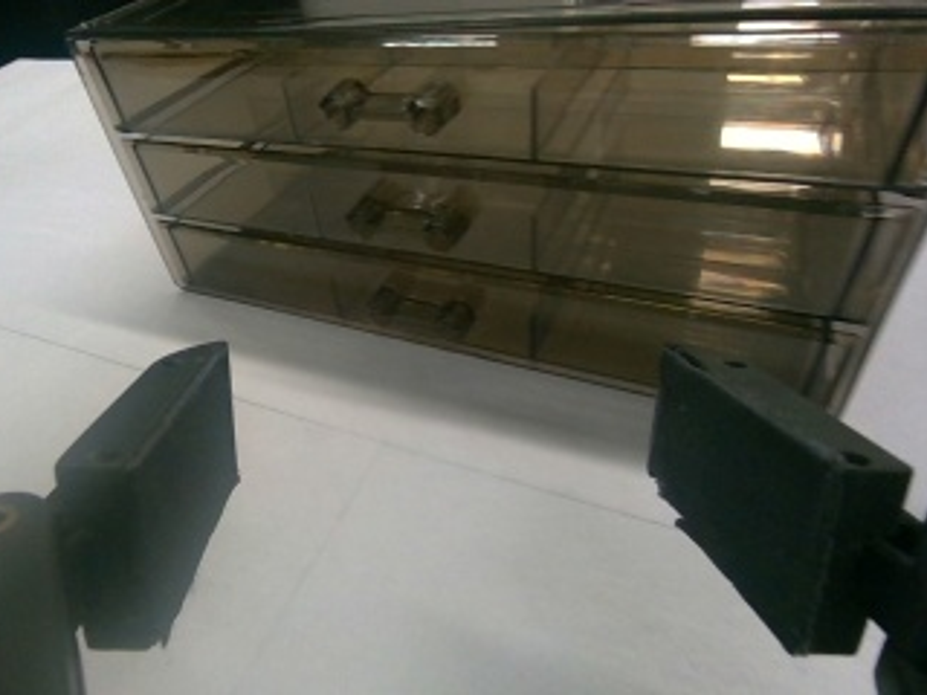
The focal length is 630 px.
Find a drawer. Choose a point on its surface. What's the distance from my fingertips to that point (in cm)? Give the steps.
Where the fingertips would meet: pixel (436, 383), depth ≈ 11.2 cm
Drawer: pixel (595, 337), depth ≈ 18.1 cm
Ahead = object depth − fingertip depth = 18.1 − 11.2 = 6.9 cm
Right of the fingertips ≈ 5.1 cm
Down from the fingertips ≈ -0.9 cm
Total distance = √(ahead² + right² + down²) = √(6.9² + 5.1² + (-0.9)²) = 8.6 cm
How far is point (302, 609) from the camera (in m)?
0.155
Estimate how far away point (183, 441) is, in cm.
8.0
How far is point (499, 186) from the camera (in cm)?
16.4
